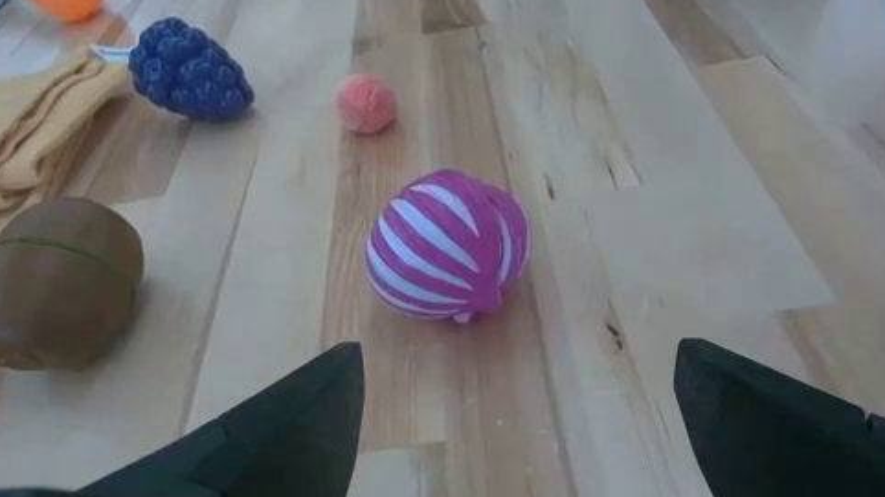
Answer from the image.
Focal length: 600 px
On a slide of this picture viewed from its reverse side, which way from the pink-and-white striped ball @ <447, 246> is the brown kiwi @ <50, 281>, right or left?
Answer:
right
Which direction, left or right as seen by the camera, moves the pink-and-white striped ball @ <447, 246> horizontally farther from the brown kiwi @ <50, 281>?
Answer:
right
